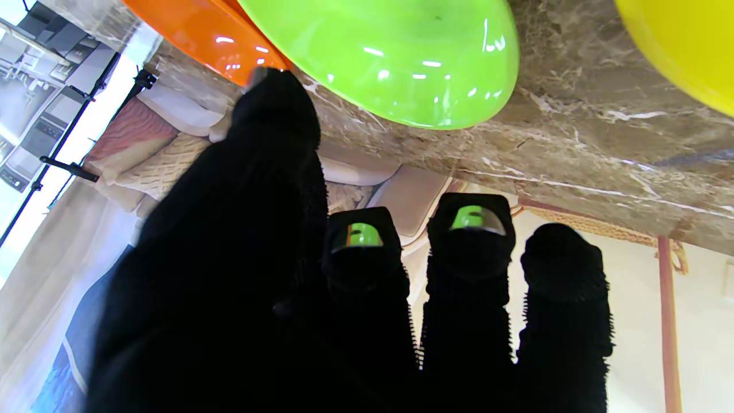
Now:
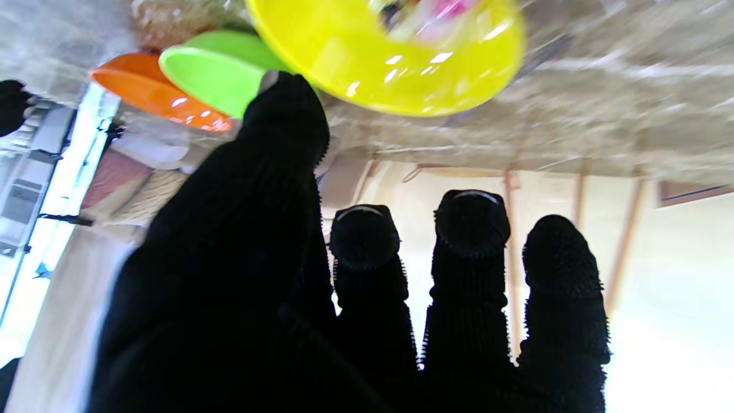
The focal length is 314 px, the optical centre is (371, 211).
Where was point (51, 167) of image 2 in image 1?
[81, 107]
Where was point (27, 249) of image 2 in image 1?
[38, 186]
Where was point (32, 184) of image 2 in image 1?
[59, 121]
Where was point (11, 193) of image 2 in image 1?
[36, 125]
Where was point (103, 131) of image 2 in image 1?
[133, 76]
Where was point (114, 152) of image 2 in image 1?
[139, 102]
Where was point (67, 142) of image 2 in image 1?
[103, 85]
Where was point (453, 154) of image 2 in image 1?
[603, 200]
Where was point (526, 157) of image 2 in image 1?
[729, 232]
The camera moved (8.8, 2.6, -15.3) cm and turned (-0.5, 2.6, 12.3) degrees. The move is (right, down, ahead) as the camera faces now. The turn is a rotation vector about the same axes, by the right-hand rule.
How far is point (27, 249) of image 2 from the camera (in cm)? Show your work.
Same point in image 1: (38, 186)
Lens distortion: small
Corrected for the turn = (38, 186) rotated by (0.5, -2.6, -12.3) degrees = (9, 259)
Shift in x = 9 - 27 = -18 px
Pixels from centre = 9 - 371 = -362 px
Depth = (focal length * move right - pixels from centre * move ahead) / shift = (314 * 8.8 - (-362) * (-15.3)) / (-18) = (2763.2 - 5538.6) / (-18) = -2775.4 / (-18) = 154.2 cm
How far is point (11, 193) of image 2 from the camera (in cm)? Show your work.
Same point in image 1: (36, 125)
Lens distortion: too large to triangulate
Depth by eye: about 165.7 cm
